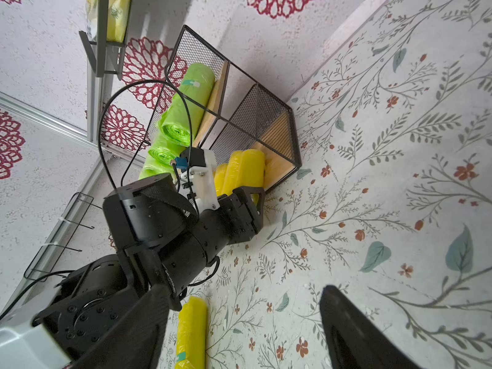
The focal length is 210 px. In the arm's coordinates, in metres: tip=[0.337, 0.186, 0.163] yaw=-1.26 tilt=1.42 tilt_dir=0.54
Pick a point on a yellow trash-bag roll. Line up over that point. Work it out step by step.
Yellow trash-bag roll: pixel (191, 335)
Where the gripper would land: (420, 346)
Error right in the picture ~ -0.336 m
Error up in the picture ~ 0.064 m
Picture right, in the arm's axes = (cos(yaw), sin(yaw)) = (cos(-1.26), sin(-1.26)) = (0.306, -0.952)
Picture up, in the arm's axes = (-sin(yaw), cos(yaw)) = (0.952, 0.306)
Move = error right * picture right + error up * picture up = -0.336 * (0.306, -0.952) + 0.064 * (0.952, 0.306) = (-0.042, 0.339) m
Goal = tip + move = (0.337, 0.186) + (-0.042, 0.339) = (0.295, 0.525) m
Length of the move = sqrt((-0.042)**2 + 0.339**2) = 0.342 m
Already lined up (within 0.02 m)? 0.342 >= 0.02, so no
